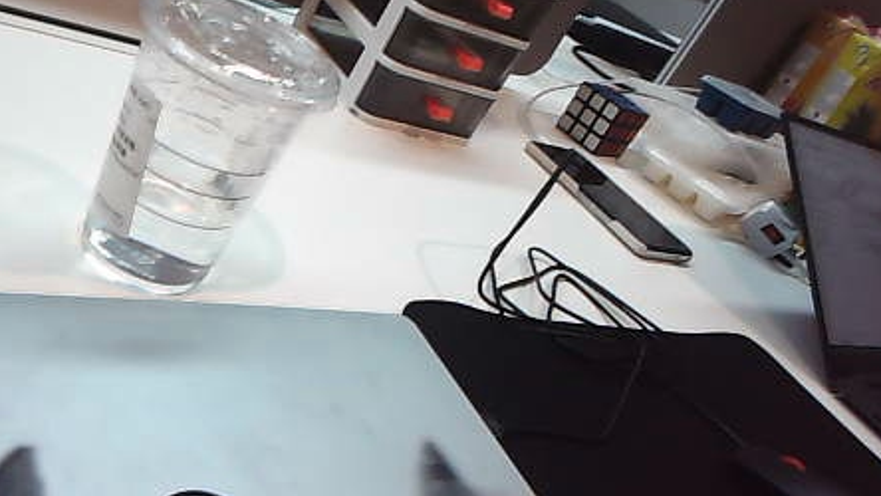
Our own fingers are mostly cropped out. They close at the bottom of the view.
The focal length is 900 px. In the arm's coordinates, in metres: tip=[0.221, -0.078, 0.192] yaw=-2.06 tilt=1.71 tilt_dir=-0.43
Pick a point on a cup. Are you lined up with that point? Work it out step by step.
Cup: at (225, 82)
Where the gripper would land, going straight down: below the image
Offset right in the image ≈ -0.008 m
Offset up in the image ≈ 0.266 m
Image right, in the arm's axes = (cos(yaw), sin(yaw)) = (cos(-2.06), sin(-2.06)) = (-0.470, -0.883)
Image up, in the arm's axes = (-sin(yaw), cos(yaw)) = (0.883, -0.470)
Move = offset right × image right + offset up × image up = -0.008 × (-0.470, -0.883) + 0.266 × (0.883, -0.470) = (0.239, -0.118) m
Target = tip + move = (0.221, -0.078) + (0.239, -0.118) = (0.460, -0.196) m
Distance to move = √(0.239² + (-0.118)²) = 0.267 m
Lined up (within 0.02 m)? 0.267 ≥ 0.02, so no
